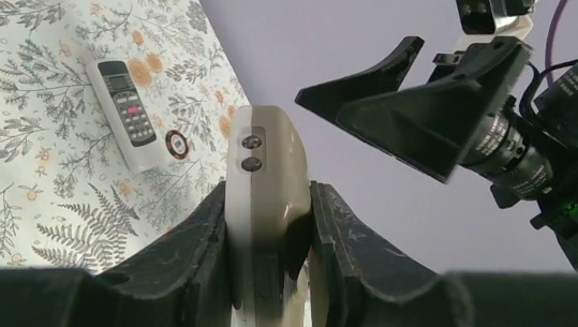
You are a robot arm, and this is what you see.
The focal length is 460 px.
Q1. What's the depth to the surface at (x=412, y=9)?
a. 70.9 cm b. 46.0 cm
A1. a.

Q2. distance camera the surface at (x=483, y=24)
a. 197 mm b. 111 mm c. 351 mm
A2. c.

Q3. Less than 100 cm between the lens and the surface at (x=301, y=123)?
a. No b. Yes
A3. b.

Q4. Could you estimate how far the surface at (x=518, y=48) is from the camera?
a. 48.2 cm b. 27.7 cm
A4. b.

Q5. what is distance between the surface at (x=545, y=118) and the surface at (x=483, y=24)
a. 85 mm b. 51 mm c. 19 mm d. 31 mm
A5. a.

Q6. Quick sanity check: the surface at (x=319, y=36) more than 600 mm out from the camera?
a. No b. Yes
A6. b.

